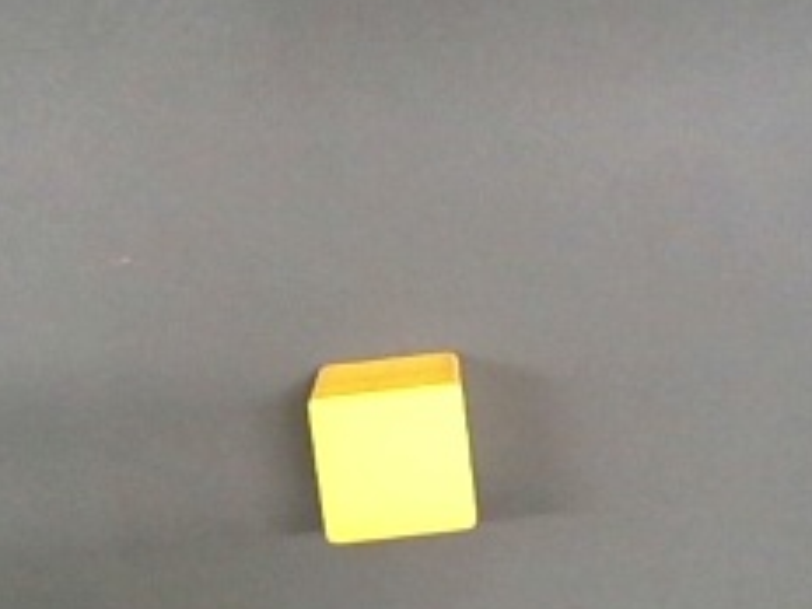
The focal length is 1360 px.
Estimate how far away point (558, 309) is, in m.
0.484
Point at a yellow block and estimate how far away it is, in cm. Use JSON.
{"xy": [390, 421], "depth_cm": 43.9}
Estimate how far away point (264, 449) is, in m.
0.494
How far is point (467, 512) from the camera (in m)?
0.445
